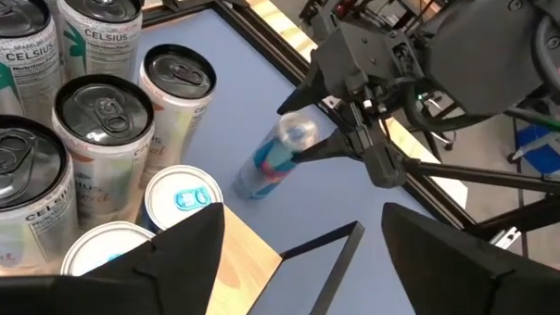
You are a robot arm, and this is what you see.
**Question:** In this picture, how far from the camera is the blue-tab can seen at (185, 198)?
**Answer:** 20.2 centimetres

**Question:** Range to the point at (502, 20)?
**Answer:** 17.9 centimetres

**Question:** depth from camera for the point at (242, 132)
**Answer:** 50.8 centimetres

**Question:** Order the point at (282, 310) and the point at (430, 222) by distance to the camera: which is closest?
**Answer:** the point at (430, 222)

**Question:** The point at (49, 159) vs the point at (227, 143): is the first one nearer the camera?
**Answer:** yes

